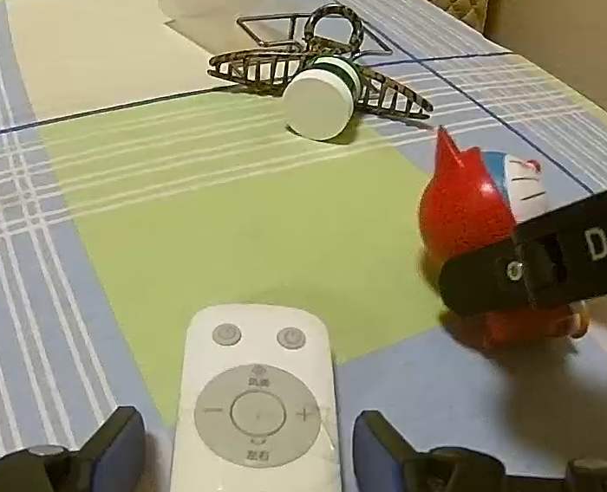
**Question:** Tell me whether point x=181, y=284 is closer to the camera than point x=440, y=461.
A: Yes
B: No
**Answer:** B

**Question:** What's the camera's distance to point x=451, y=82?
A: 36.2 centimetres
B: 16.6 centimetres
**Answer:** A

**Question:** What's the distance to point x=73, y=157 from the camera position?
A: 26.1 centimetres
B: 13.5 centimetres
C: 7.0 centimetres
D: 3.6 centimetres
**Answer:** A

